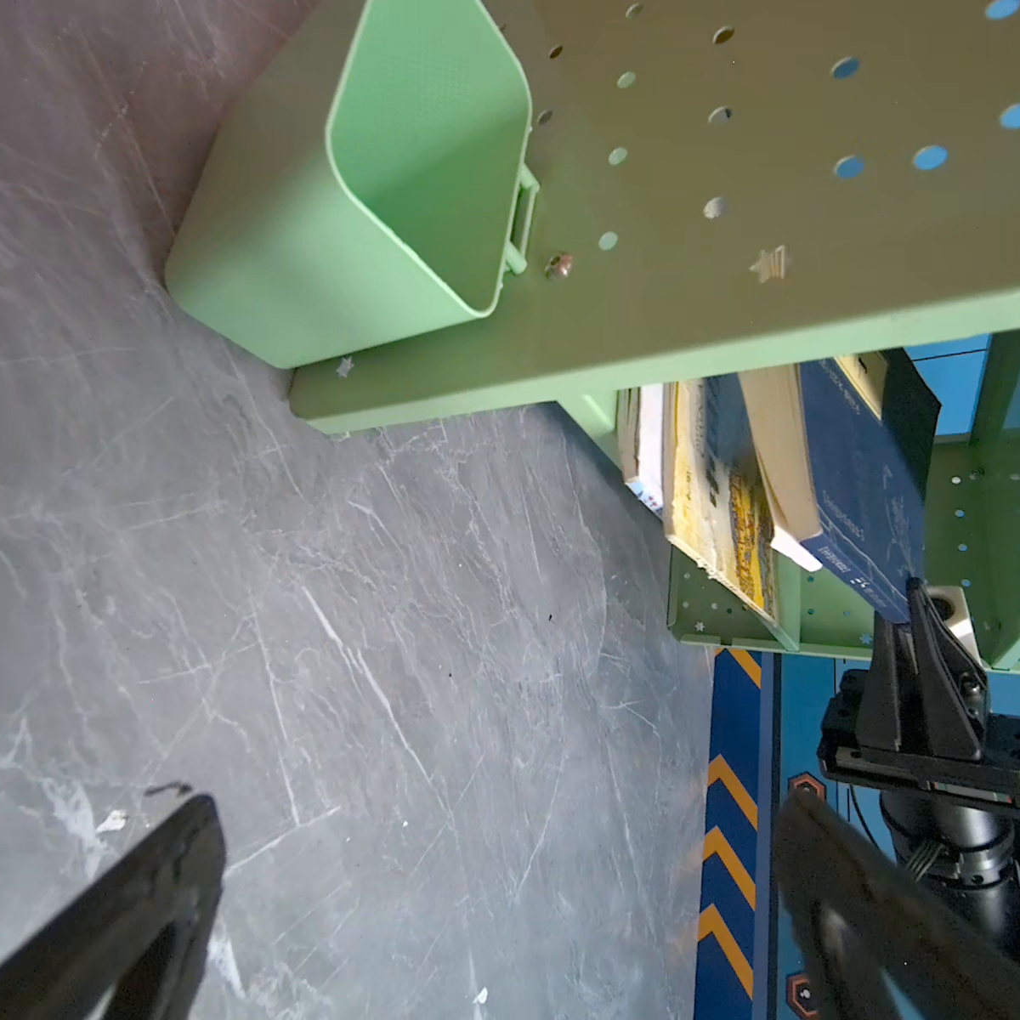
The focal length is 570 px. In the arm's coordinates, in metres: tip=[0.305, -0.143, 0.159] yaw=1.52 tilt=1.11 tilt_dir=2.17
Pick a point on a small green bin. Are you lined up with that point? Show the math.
Small green bin: at (299, 235)
Spot straight below the gripper: (94, 709)
Error right in the picture: about 0.004 m
Error up in the picture: about 0.117 m
Picture right, in the arm's axes = (cos(yaw), sin(yaw)) = (cos(1.52), sin(1.52)) = (0.051, 0.999)
Picture up, in the arm's axes = (-sin(yaw), cos(yaw)) = (-0.999, 0.051)
Move = error right * picture right + error up * picture up = 0.004 * (0.051, 0.999) + 0.117 * (-0.999, 0.051) = (-0.117, 0.010) m
Target = tip + move = (0.305, -0.143) + (-0.117, 0.010) = (0.188, -0.133) m
Distance to move = sqrt((-0.117)^2 + 0.010^2) = 0.117 m
Lined up (within 0.02 m)? 0.117 >= 0.02, so no
